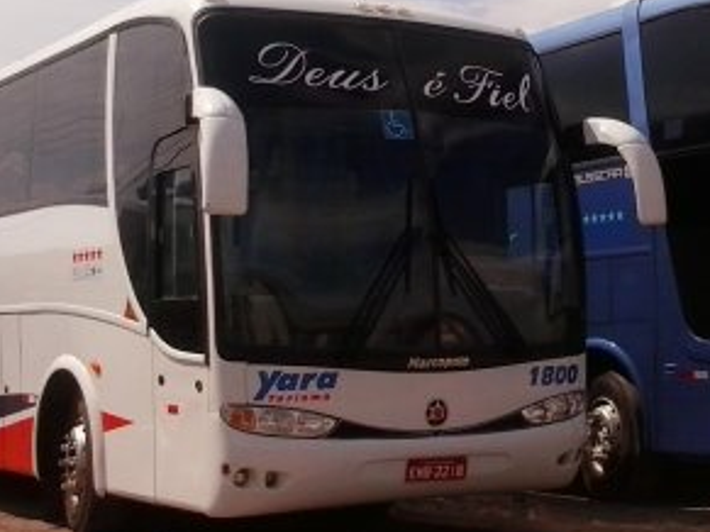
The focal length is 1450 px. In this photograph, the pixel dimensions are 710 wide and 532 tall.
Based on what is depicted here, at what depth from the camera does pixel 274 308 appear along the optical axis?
7668 mm

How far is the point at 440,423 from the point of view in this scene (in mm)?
7935

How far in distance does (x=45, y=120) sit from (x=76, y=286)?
1.50 m

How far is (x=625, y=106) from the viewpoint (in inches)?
423

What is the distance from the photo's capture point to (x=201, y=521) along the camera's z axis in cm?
999

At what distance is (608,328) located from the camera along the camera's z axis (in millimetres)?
10797

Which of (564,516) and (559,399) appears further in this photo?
(564,516)

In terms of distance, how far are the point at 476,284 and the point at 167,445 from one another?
6.35 ft

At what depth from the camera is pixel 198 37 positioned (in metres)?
7.95

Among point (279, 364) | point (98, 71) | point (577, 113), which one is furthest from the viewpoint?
point (577, 113)

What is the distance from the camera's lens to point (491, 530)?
941 centimetres

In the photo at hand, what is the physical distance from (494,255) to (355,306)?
938 millimetres

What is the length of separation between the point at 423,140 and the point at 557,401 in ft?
5.58

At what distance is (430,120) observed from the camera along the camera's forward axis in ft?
27.1

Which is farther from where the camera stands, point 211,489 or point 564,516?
point 564,516

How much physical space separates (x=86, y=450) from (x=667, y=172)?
443 centimetres

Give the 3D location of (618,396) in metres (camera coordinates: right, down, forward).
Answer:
(1.93, 0.96, 10.55)

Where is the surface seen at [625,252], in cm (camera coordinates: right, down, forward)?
(201, -10, 1064)

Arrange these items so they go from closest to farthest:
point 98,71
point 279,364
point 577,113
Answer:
point 279,364 → point 98,71 → point 577,113

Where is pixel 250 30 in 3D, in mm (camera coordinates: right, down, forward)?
(-574, -1297, 8041)

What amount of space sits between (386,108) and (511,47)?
43.2 inches

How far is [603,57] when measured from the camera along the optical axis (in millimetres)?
11080

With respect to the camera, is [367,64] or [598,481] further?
[598,481]
